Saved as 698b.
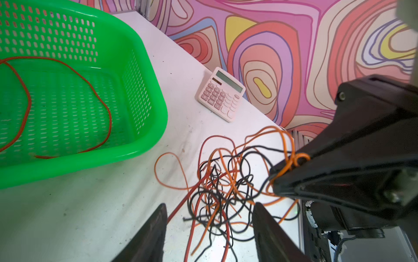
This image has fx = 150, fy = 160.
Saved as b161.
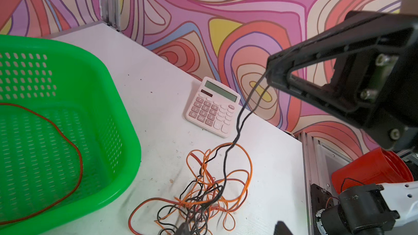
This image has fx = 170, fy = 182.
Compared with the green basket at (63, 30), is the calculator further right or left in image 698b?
Right
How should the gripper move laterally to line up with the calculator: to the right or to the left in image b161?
Left
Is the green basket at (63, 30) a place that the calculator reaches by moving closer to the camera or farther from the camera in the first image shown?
Closer
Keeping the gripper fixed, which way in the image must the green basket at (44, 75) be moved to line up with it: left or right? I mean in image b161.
Right
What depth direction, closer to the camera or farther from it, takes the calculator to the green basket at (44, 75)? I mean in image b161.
Closer
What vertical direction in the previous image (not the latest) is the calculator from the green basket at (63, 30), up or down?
Down
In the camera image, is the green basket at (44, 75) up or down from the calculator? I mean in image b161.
Up
